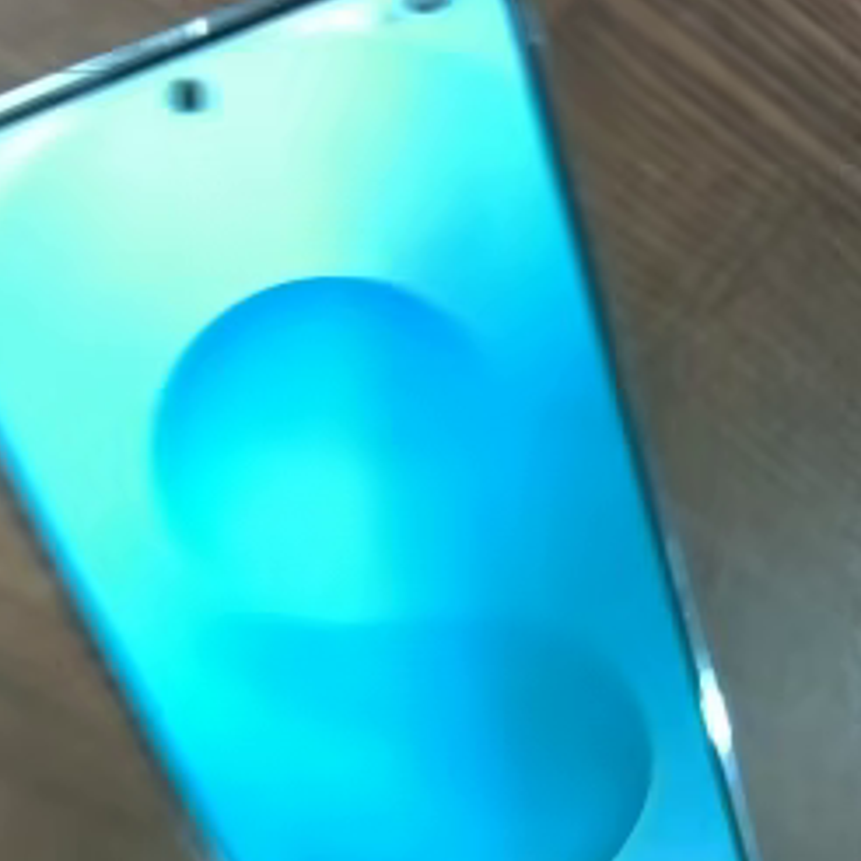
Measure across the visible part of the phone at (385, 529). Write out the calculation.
True size ~ 6.8 cm
Opposite edges: (95, 644), (632, 433)
Apparent size = sqrt((632 - 95)**2 + (644 - 433)**2) = 577 px
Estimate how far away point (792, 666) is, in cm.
15.9
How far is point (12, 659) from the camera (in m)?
0.141
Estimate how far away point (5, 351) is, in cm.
11.9
